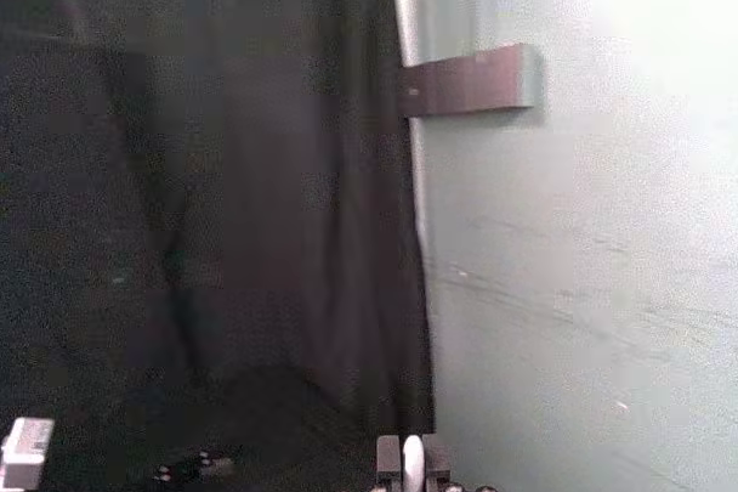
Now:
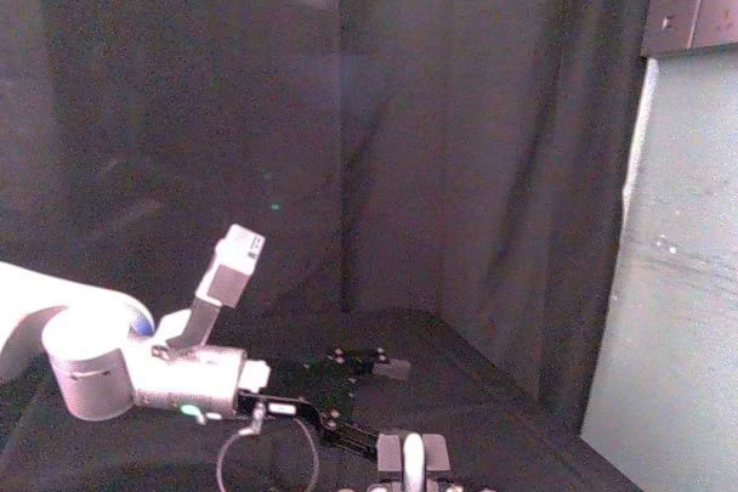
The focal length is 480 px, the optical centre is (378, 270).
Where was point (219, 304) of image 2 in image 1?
[19, 490]
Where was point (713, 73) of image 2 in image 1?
[457, 131]
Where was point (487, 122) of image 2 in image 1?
[289, 191]
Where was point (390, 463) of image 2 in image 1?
on the gripper
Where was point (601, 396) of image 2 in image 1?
[443, 399]
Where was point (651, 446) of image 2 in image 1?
[484, 433]
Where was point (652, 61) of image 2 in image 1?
[414, 119]
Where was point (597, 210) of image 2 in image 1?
[401, 249]
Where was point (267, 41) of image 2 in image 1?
[50, 161]
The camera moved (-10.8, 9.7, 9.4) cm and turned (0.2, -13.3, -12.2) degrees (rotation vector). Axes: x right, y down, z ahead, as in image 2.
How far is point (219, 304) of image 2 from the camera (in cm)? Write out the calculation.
Match in image 1: (19, 490)
Lens distortion: small
Corrected for the turn = (19, 490) rotated by (-0.2, 13.3, 12.2) degrees = (137, 403)
Shift in y = 403 − 304 = 99 px
Pixels from centre = 403 − 270 = 133 px
Depth = (focal length × move down − pixels from centre × move ahead) / shift = (480 × 9.7 − 133 × 9.4) / 99 = (4656 − 1250.2) / 99 = 3405.8 / 99 = 34.4 cm
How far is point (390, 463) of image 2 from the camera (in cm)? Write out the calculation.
Match in image 1: it moves with the camera, so can't triangulate
Estimated depth ≈ 14.1 cm
